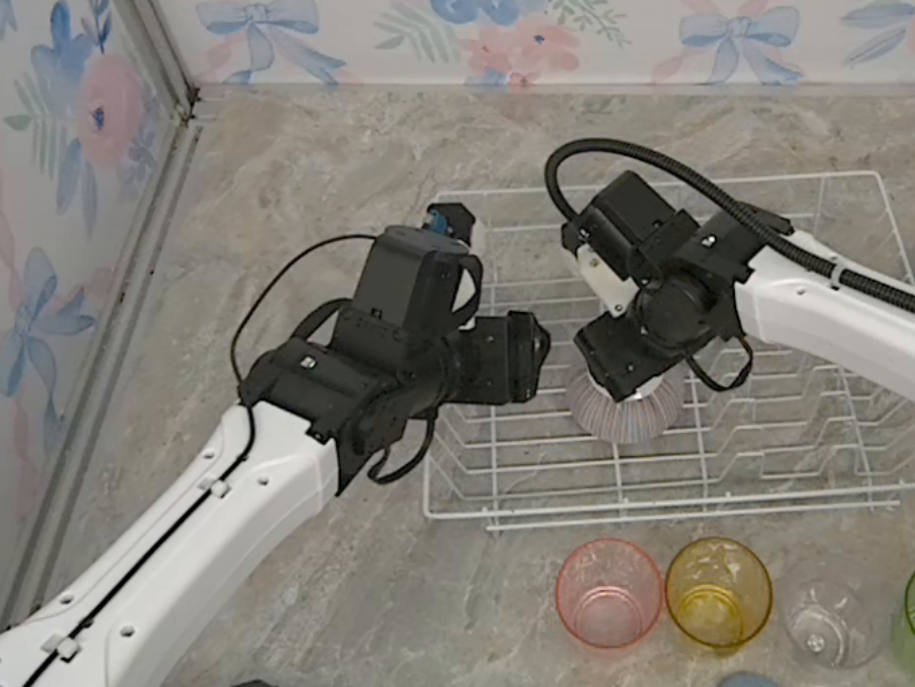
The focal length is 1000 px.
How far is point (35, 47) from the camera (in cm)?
97.5
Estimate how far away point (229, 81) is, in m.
1.255
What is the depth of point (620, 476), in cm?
90.6
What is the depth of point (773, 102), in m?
1.228
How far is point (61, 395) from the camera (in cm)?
101.0
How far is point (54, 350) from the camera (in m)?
0.994
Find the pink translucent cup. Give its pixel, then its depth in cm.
(609, 592), 85.3 cm
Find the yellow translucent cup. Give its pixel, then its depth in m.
(718, 589), 0.849 m
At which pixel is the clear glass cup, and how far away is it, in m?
(839, 620), 0.834 m
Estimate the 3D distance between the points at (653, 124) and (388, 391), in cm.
67.4
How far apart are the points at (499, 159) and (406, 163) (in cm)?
10.7
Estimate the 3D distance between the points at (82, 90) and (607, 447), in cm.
67.4
